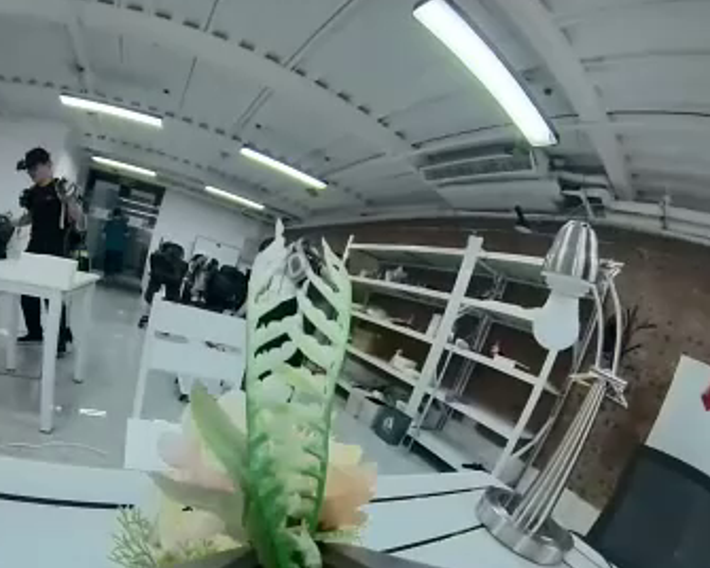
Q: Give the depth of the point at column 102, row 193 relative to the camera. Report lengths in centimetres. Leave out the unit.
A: 461.5
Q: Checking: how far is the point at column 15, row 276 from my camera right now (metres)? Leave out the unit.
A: 0.941
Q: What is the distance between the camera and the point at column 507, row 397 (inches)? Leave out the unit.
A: 109.7
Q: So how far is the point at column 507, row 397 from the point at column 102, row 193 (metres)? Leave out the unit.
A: 6.530
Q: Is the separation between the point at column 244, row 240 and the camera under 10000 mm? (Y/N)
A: Y
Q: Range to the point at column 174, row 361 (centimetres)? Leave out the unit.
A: 90.4
